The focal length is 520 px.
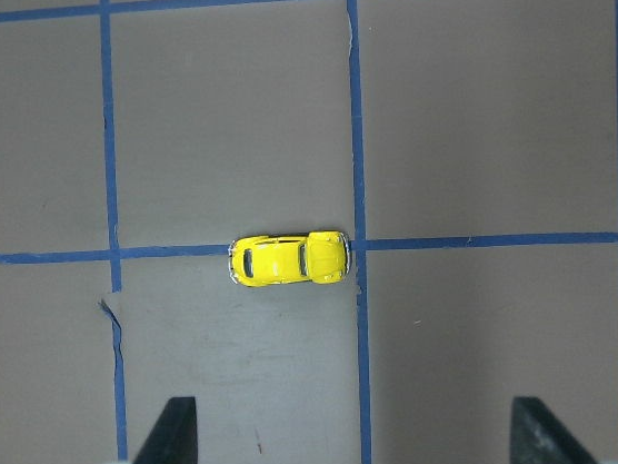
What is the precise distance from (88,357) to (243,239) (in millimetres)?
198

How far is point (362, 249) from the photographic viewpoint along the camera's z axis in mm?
492

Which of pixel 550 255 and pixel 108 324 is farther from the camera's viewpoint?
pixel 108 324

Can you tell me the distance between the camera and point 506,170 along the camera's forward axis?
0.480 meters

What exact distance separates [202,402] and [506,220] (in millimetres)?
339

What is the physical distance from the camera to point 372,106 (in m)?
0.486

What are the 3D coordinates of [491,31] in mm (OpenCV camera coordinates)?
(170, -186, 475)

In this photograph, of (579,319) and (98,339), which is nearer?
(579,319)

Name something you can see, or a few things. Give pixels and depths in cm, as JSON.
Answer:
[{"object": "car", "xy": [287, 259], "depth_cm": 46.0}]

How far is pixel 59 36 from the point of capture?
0.503m

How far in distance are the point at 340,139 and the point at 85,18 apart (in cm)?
27.7

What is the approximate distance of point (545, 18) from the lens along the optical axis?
0.472 m

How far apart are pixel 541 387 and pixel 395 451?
0.494 feet

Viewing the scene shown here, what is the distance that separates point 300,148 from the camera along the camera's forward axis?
0.492 m

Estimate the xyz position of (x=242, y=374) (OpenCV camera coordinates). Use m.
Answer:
(-0.064, 0.139, 0.504)

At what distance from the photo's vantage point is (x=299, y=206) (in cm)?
49.5

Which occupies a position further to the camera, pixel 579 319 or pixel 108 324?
pixel 108 324

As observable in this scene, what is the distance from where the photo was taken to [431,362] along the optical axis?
0.491m
